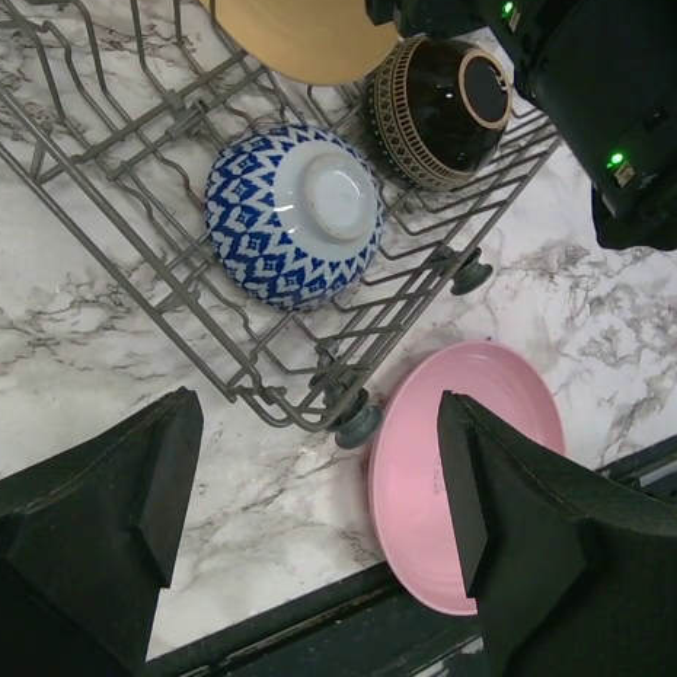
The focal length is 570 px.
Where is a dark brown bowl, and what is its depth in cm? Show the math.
Location: (437, 102)
Endpoints: (389, 158), (491, 56)
Size in pixels = sqrt((491 - 389)^2 + (158 - 56)^2) = 144 px
True size ≈ 9.5 cm
Distance = focal length * true size / size in pixels = 570 * 9.5 / 144 = 37.6 cm
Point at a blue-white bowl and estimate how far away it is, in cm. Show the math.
Location: (291, 211)
Endpoints: (267, 130), (324, 301)
Size in pixels = sqrt((324 - 267)^2 + (301 - 130)^2) = 180 px
True size ≈ 10.3 cm
Distance = focal length * true size / size in pixels = 570 * 10.3 / 180 = 32.6 cm
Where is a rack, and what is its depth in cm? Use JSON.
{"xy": [121, 101], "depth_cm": 32.3}
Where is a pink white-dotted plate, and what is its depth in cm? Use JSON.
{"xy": [482, 370], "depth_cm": 45.2}
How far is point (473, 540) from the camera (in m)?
0.112
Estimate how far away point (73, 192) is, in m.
0.307
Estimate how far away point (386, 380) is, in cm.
41.5
